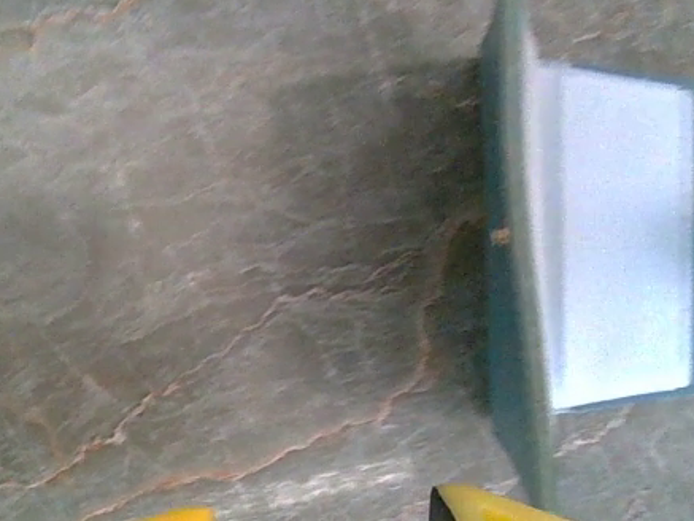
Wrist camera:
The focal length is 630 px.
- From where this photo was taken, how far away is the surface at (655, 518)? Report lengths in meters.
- Somewhere near 0.216 meters.
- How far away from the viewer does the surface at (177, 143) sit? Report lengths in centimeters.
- 14.1 centimeters.
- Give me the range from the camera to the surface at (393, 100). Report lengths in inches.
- Roughly 6.5 inches.
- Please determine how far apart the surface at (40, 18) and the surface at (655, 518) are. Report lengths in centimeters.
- It's about 23.7 centimeters.
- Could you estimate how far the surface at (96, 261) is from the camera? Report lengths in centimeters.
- That's 13.3 centimeters.
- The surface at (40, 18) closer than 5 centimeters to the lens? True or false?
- false
